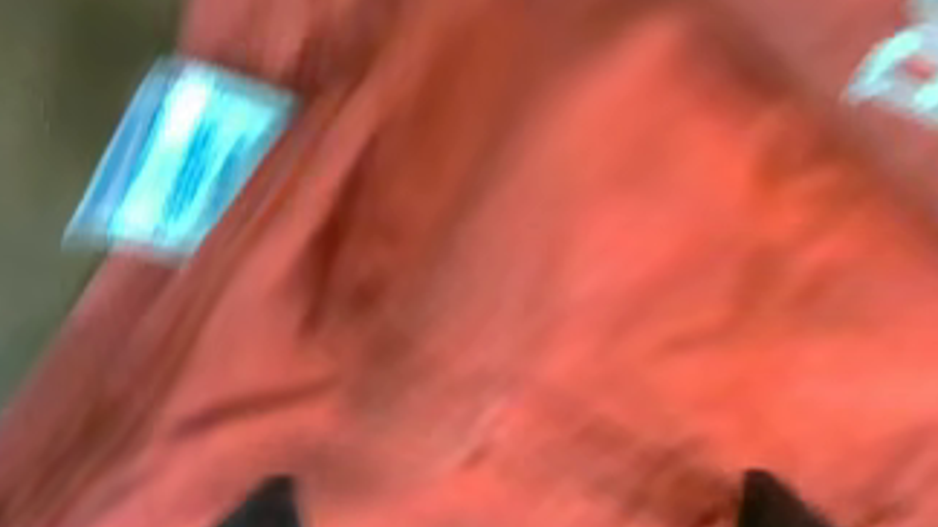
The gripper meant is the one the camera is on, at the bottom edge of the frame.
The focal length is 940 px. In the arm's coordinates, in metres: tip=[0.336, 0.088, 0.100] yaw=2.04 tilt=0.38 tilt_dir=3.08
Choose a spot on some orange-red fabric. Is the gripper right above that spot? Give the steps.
Orange-red fabric: pixel (586, 279)
Going straight down, the gripper lands at: (419, 282)
Offset right in the picture ≈ 0.037 m
Offset up in the picture ≈ -0.001 m
Picture right, in the arm's axes = (cos(yaw), sin(yaw)) = (cos(2.04), sin(2.04)) = (-0.452, 0.892)
Picture up, in the arm's axes = (-sin(yaw), cos(yaw)) = (-0.892, -0.452)
Move = offset right · picture right + offset up · picture up = 0.037 · (-0.452, 0.892) + (-0.001) · (-0.892, -0.452) = (-0.016, 0.033) m
New position = tip + move = (0.336, 0.088) + (-0.016, 0.033) = (0.320, 0.121) m
Distance to move = √((-0.016)² + 0.033²) = 0.037 m
Lined up (within 0.02 m)? 0.037 ≥ 0.02, so no
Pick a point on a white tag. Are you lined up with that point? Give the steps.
White tag: pixel (198, 131)
Going straight down, the gripper lands at: (419, 282)
Offset right in the picture ≈ -0.044 m
Offset up in the picture ≈ 0.032 m
Picture right, in the arm's axes = (cos(yaw), sin(yaw)) = (cos(2.04), sin(2.04)) = (-0.452, 0.892)
Picture up, in the arm's axes = (-sin(yaw), cos(yaw)) = (-0.892, -0.452)
Move = offset right · picture right + offset up · picture up = -0.044 · (-0.452, 0.892) + 0.032 · (-0.892, -0.452) = (-0.009, -0.054) m
New position = tip + move = (0.336, 0.088) + (-0.009, -0.054) = (0.327, 0.034) m
Distance to move = √((-0.009)² + (-0.054)²) = 0.055 m
Lined up (within 0.02 m)? 0.055 ≥ 0.02, so no
